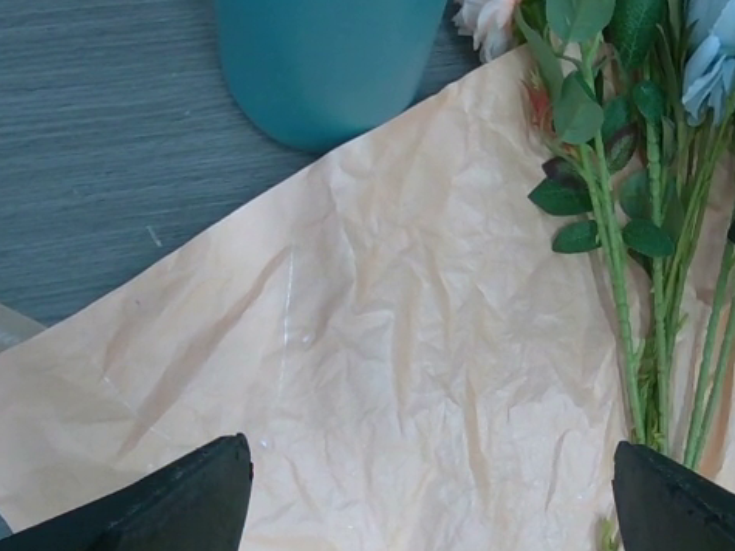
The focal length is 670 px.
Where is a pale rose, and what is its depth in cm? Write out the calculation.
Position in the image: (483, 25)
Endpoints: (458, 27), (512, 27)
Span in pixels = 512 - 458 = 54 px
Physical span: about 2.7 cm
Distance = focal length * physical span / span in pixels = 670 * 2.7 / 54 = 33.5 cm
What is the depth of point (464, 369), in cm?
35.1
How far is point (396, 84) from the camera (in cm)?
29.4
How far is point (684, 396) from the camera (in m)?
0.37
